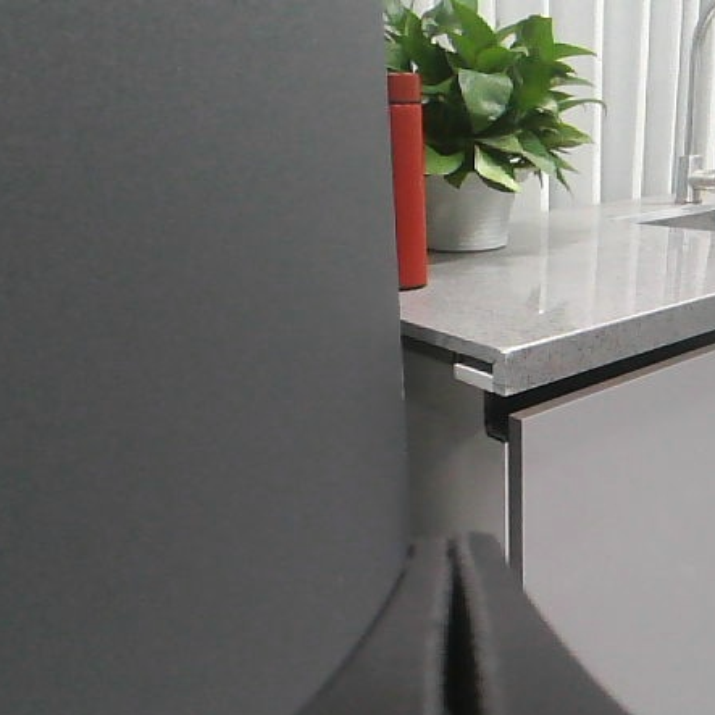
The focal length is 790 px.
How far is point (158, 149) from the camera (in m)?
0.444
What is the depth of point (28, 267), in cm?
40.4
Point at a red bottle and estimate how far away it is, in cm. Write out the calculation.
Position in the image: (404, 84)
Opposite edges: (403, 72), (414, 288)
Span in pixels = sqrt((414 - 403)^2 + (288 - 72)^2) = 216 px
Real span: about 23.9 cm
Distance = focal length * real span / span in pixels = 790 * 23.9 / 216 = 87.4 cm
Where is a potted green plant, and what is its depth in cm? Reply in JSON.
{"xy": [497, 84], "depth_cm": 103.6}
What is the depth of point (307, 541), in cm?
58.4
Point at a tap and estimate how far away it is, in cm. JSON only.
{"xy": [686, 184], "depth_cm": 171.2}
